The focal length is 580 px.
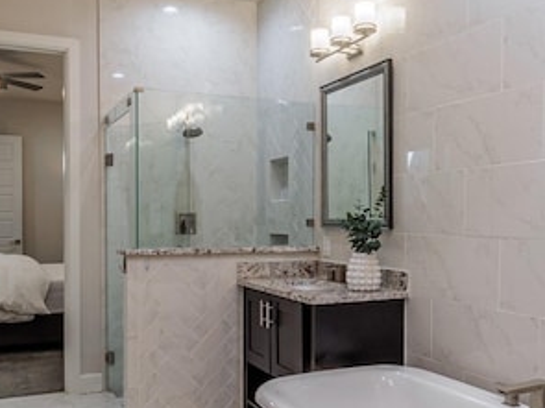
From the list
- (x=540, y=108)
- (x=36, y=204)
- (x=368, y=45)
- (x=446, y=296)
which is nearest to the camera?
(x=540, y=108)

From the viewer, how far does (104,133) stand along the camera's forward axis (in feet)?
12.6

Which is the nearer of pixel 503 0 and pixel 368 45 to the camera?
pixel 503 0

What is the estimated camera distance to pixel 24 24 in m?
3.70

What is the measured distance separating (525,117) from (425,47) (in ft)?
2.20

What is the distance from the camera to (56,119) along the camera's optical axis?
7071 millimetres

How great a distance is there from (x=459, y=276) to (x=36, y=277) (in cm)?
364

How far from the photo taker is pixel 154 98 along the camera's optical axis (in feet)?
11.5

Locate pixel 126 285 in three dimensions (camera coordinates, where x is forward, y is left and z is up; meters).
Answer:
(3.08, 0.80, -0.45)

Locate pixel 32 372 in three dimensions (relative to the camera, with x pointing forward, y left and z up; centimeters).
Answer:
(424, 183, -129)

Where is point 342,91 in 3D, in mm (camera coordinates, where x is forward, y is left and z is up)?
(3213, -376, 602)

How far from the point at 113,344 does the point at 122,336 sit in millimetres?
445

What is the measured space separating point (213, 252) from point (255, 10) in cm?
197

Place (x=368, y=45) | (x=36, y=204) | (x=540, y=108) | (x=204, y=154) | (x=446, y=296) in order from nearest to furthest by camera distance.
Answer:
(x=540, y=108) < (x=446, y=296) < (x=368, y=45) < (x=204, y=154) < (x=36, y=204)

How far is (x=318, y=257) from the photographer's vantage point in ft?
11.1

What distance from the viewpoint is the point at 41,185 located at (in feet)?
22.7

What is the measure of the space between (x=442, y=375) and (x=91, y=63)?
2902mm

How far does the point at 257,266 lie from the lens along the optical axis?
335cm

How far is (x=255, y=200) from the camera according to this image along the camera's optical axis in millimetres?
3794

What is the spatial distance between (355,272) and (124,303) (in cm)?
127

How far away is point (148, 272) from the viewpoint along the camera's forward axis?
312 centimetres

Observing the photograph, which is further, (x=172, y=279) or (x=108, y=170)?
(x=108, y=170)
